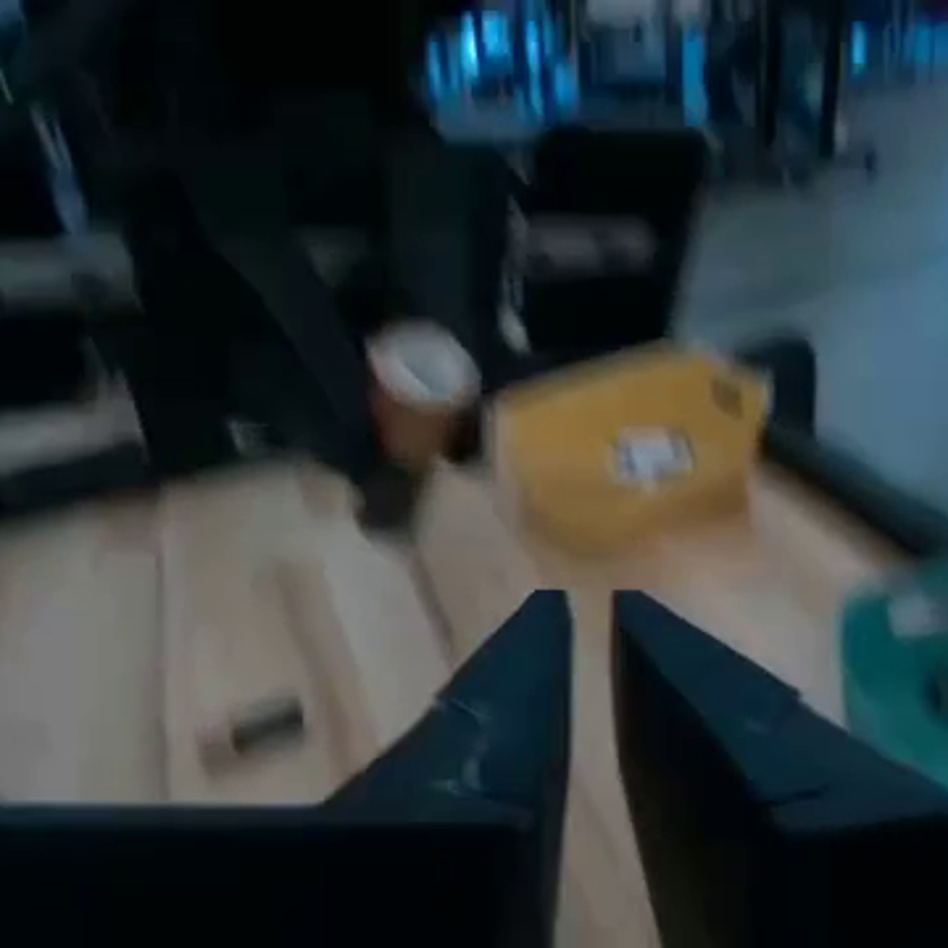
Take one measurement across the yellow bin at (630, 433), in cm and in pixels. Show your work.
Actual size ≈ 16.2 cm
Edges: (515, 481), (767, 404)
Size in pixels = √((767 - 515)² + (481 - 404)²) = 264 px
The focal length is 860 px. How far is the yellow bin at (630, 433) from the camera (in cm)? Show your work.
Depth = focal length · actual size / size in pixels = 860 · 16.2 / 264 = 52.8 cm
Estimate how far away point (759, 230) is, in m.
3.880
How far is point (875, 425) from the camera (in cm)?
228.4
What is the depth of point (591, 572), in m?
0.483
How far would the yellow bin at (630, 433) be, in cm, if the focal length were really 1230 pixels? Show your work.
Depth = focal length · actual size / size in pixels = 1230 · 16.2 / 264 = 75.5 cm
